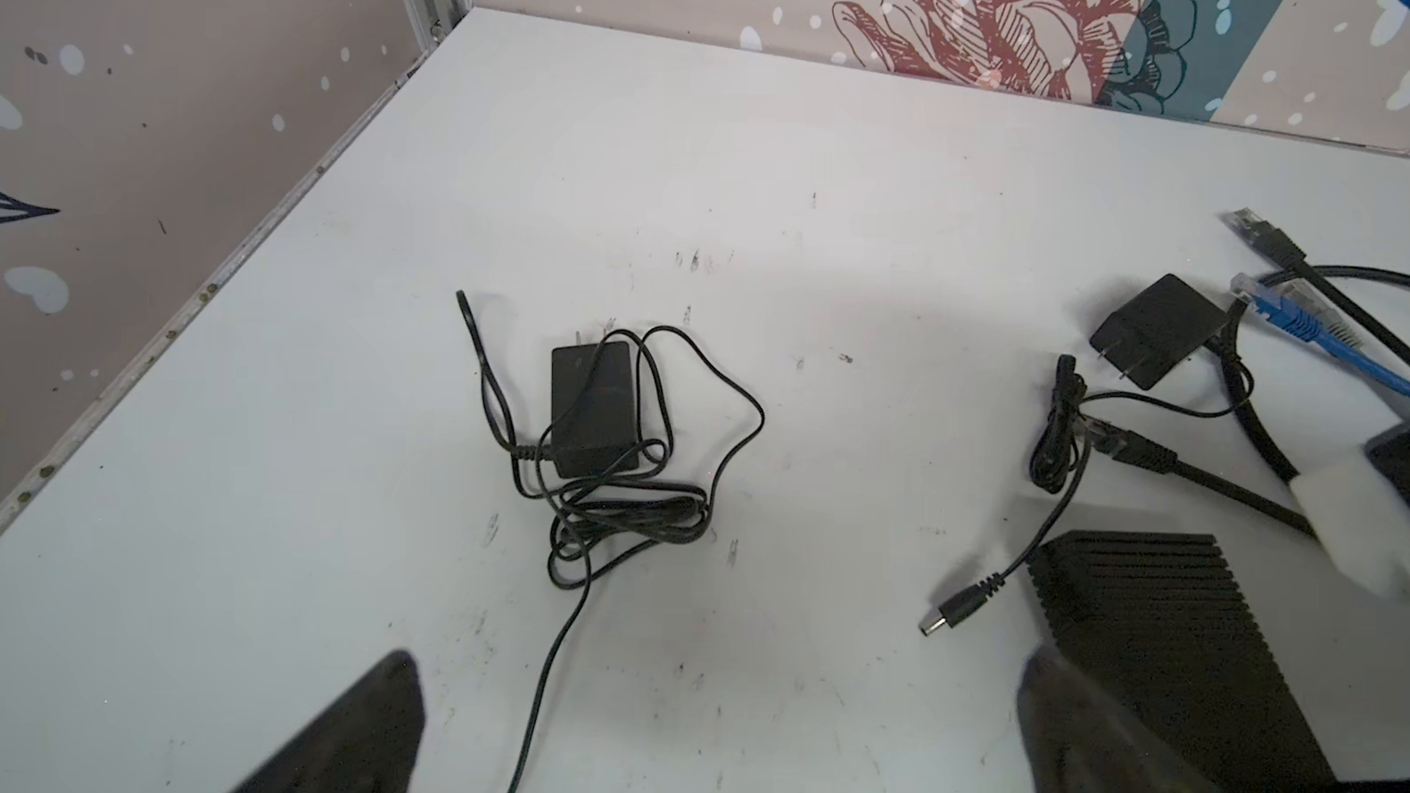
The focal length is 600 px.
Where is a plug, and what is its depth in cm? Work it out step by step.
Location: (1150, 334)
Edge pixels: (1112, 365), (1200, 293)
Size in the image = sqrt((1200 - 1112)^2 + (365 - 293)^2) = 114 px
Actual size: about 5.6 cm
Distance = focal length * actual size / size in the image = 600 * 5.6 / 114 = 29.5 cm
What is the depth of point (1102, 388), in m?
0.300
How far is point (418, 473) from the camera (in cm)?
26.0
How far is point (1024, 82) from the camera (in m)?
0.487
